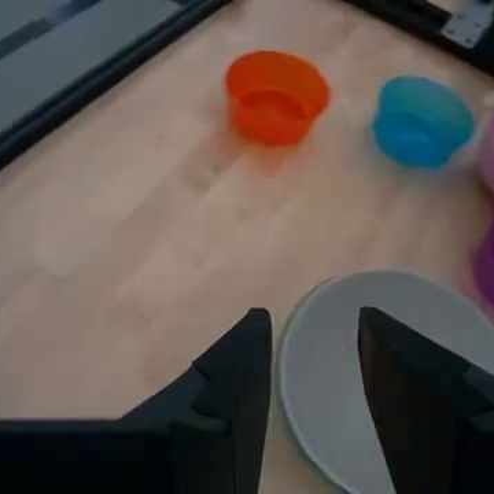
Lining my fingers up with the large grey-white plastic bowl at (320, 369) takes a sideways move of 0.8 inches right.
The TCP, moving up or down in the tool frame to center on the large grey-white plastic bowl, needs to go 5.9 inches down.
